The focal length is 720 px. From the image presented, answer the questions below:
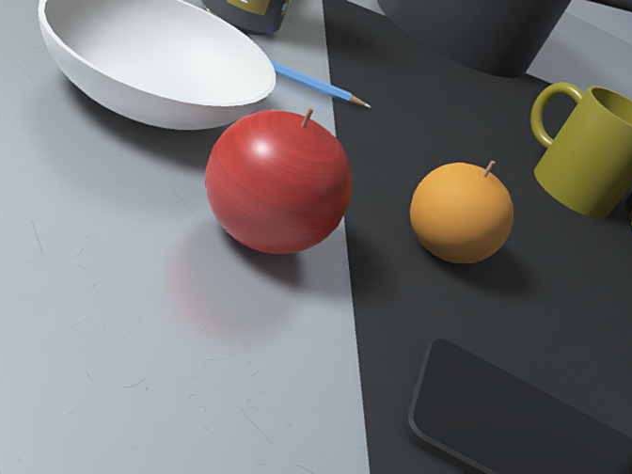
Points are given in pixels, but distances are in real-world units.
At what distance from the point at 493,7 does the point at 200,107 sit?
432mm

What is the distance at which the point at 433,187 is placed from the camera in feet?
1.358

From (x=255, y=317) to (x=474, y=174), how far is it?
160mm

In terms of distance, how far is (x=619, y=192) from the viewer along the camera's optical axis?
22.27 inches

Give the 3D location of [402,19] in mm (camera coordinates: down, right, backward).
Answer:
(-231, 93, -761)

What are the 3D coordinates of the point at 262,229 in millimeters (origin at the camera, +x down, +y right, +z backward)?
(-4, -25, -344)

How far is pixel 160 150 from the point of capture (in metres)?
0.416

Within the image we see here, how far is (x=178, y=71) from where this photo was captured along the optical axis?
48.8 centimetres

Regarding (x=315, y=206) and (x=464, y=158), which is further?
(x=464, y=158)

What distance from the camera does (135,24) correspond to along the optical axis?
0.484 metres

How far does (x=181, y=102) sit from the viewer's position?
0.387 meters

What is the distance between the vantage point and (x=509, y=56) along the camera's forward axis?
0.756 meters

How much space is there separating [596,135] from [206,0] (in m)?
0.328

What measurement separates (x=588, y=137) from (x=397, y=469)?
35.3 cm

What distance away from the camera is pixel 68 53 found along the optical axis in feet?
1.255

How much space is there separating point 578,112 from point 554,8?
0.227 m

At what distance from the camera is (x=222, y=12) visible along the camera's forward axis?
0.581 metres

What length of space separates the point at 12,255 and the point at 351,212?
199 millimetres

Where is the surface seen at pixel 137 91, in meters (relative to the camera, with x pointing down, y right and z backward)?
(-0.076, -0.093, -0.381)
